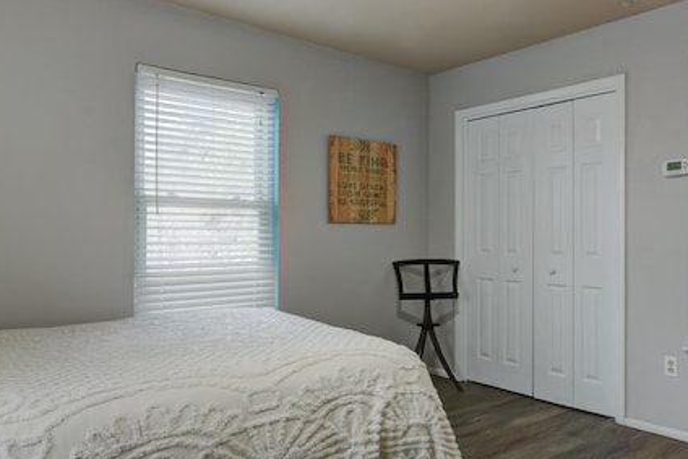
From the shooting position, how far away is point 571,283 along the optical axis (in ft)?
11.2

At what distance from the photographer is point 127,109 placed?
10.0ft

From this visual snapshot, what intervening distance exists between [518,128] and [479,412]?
2.00m

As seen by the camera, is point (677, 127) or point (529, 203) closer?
point (677, 127)

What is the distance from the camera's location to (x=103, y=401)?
5.22 ft

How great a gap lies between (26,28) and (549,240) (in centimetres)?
324

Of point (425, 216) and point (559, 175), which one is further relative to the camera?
point (425, 216)

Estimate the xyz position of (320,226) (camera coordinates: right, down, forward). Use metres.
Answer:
(-0.15, -0.02, 3.77)

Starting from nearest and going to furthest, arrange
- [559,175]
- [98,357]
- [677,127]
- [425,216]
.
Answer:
[98,357], [677,127], [559,175], [425,216]

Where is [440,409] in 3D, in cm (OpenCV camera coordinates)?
(39, 73, 211)

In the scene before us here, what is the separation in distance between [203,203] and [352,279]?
4.04ft

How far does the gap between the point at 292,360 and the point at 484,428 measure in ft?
5.46

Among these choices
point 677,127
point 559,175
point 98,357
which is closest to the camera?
point 98,357

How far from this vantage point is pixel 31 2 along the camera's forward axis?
9.18 feet

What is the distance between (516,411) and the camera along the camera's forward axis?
339cm

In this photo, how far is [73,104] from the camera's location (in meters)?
2.91

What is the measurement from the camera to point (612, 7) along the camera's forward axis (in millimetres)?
2976

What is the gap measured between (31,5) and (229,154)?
47.2 inches

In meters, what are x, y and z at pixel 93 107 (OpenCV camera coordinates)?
(-1.31, -0.64, 2.96)

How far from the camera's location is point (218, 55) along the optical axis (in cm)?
335

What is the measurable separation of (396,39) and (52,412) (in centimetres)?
299

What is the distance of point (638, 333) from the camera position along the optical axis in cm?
305

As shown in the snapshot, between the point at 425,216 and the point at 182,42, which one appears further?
the point at 425,216
